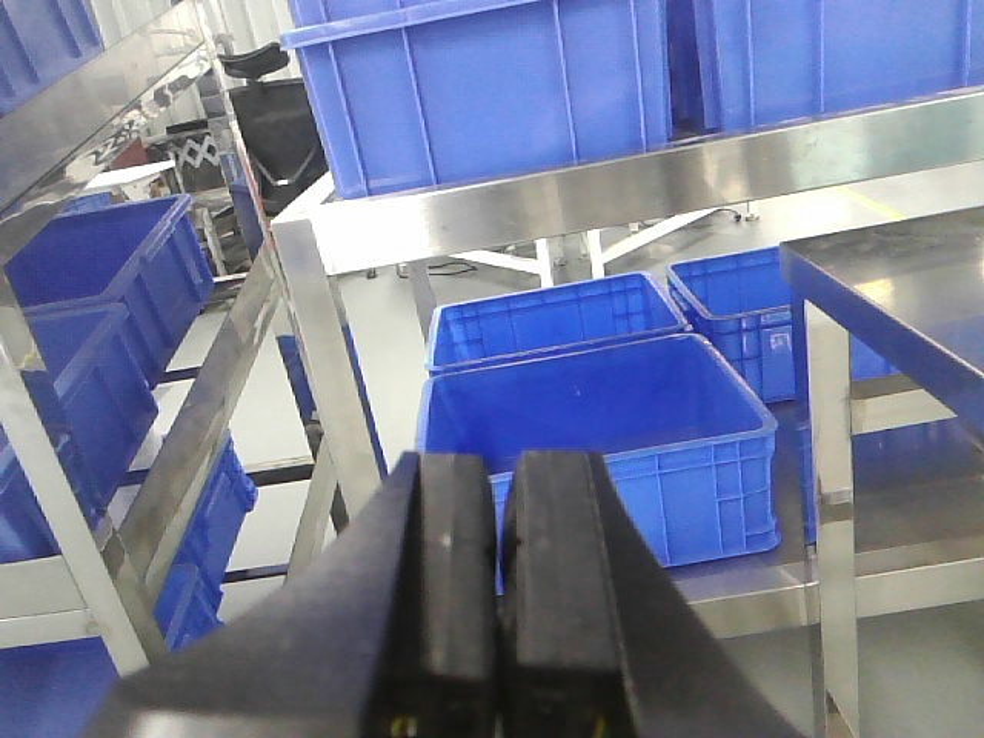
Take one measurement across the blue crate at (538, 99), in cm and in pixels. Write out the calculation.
Real span: about 32.3 cm
Endpoints: (311, 99), (668, 99)
Span in the image = 668 - 311 = 357 px
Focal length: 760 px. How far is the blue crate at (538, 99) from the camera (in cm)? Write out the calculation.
Distance from the camera = focal length * real span / span in the image = 760 * 32.3 / 357 = 68.8 cm
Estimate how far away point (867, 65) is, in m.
0.702
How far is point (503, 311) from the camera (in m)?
1.469
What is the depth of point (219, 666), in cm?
6.1
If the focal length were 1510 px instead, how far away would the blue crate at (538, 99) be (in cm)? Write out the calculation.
Distance from the camera = focal length * real span / span in the image = 1510 * 32.3 / 357 = 136.6 cm
